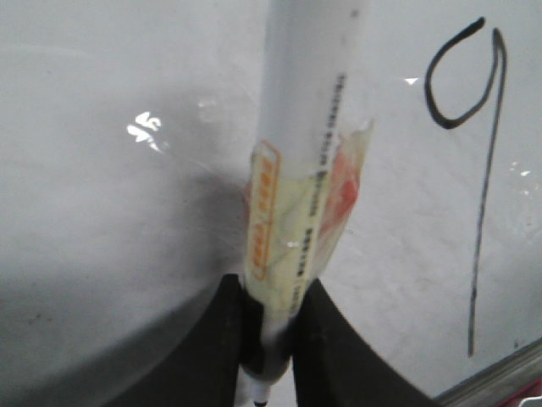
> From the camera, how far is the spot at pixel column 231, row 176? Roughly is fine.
5 inches
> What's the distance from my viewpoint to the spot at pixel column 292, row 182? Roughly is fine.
3 inches
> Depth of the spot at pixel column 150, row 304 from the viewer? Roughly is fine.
5 inches
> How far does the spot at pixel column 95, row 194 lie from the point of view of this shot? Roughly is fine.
4 inches
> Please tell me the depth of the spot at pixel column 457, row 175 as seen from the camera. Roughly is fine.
7 inches
